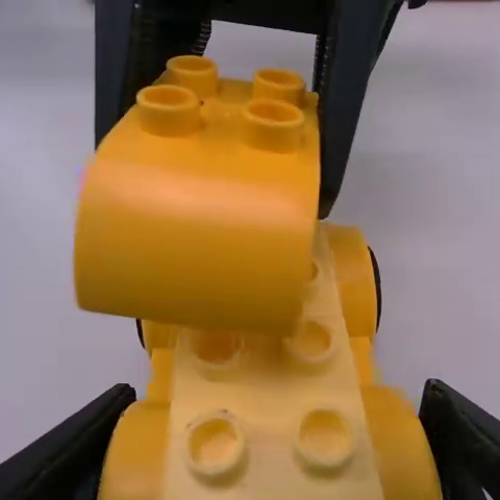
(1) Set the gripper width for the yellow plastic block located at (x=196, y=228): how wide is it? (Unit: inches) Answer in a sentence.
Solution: Width-wise, the yellow plastic block located at (x=196, y=228) comes in at 1.2 in.
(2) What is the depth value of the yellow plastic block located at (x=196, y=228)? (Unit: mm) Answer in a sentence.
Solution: From the viewpoint of this photo, the yellow plastic block located at (x=196, y=228) is 54 mm away.
